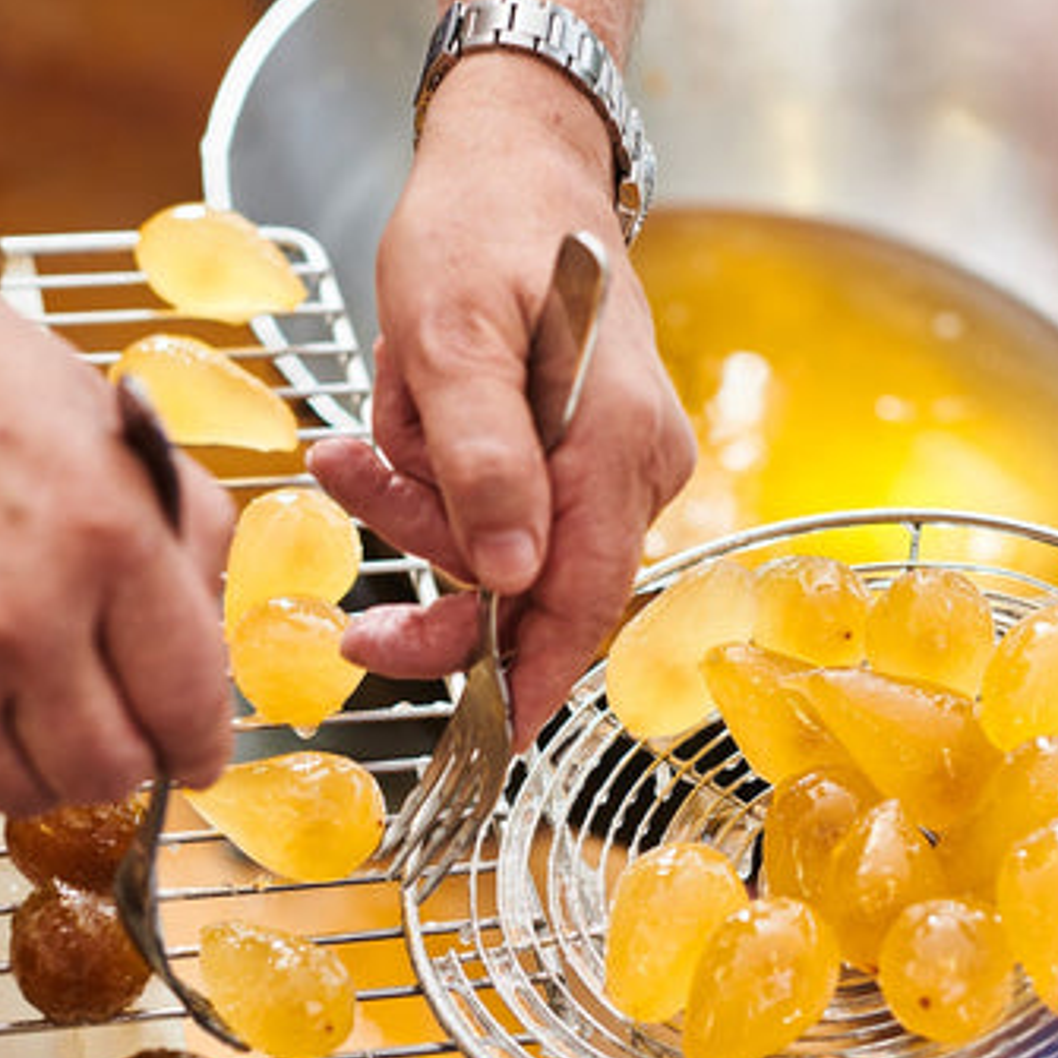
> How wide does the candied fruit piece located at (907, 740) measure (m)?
0.028 meters
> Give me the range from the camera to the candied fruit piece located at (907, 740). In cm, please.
62.3 centimeters
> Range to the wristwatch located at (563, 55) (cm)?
67.9 centimeters
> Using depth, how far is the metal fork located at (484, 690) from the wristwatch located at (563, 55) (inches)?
7.1 inches
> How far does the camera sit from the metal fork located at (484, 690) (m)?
0.613 meters
